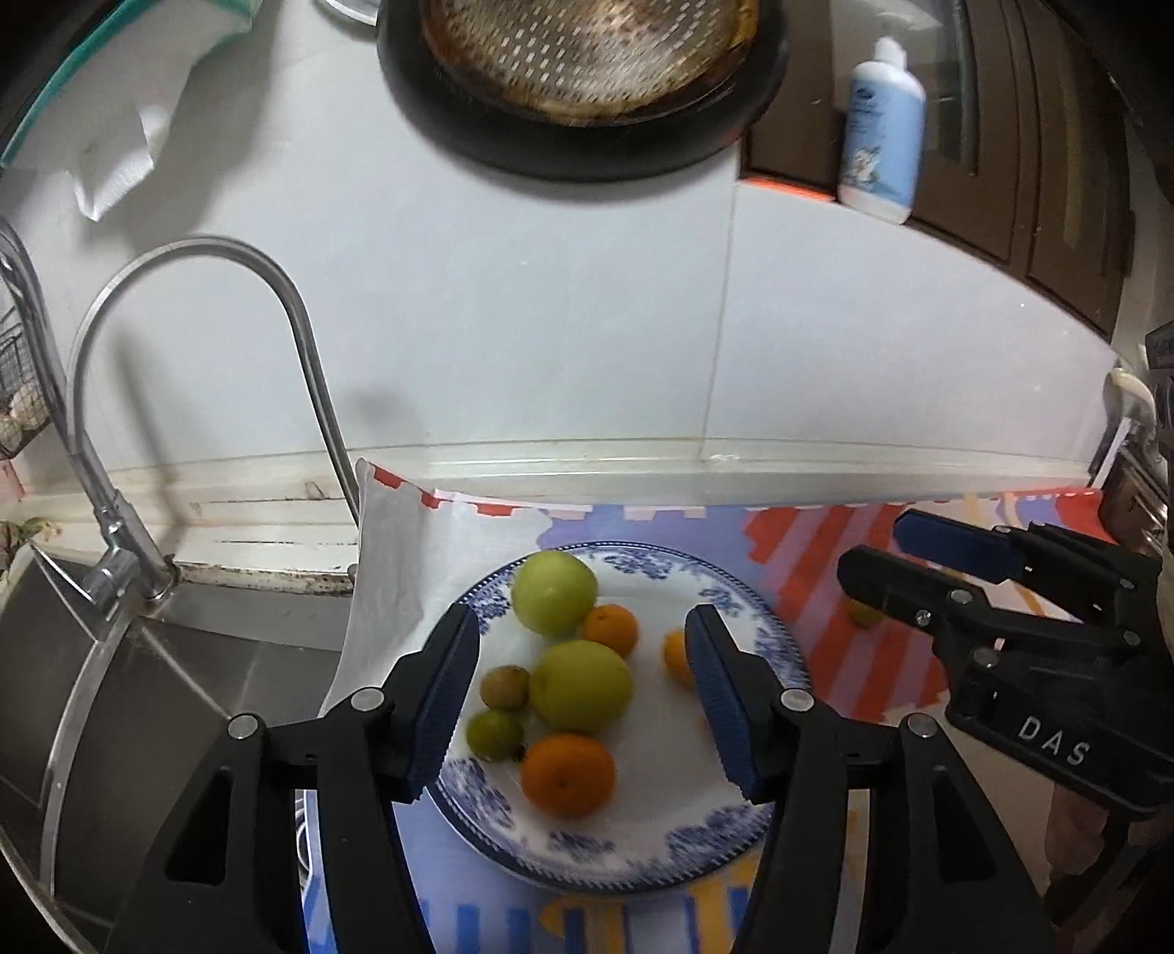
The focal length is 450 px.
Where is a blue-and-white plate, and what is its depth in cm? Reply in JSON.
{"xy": [674, 820], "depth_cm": 16.8}
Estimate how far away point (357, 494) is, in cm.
22.5
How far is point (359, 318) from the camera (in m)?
0.25
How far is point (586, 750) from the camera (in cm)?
17.2
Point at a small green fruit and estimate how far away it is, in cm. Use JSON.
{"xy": [556, 588], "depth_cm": 23.6}
